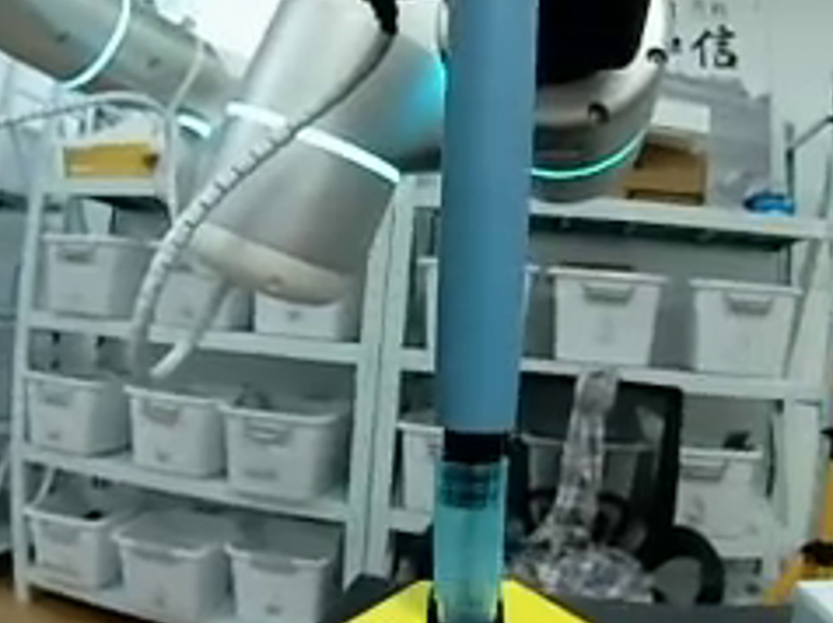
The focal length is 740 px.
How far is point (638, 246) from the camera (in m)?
2.241
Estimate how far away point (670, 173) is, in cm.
201.9
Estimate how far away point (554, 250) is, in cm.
227.2
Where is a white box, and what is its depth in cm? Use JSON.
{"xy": [740, 341], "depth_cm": 177.2}
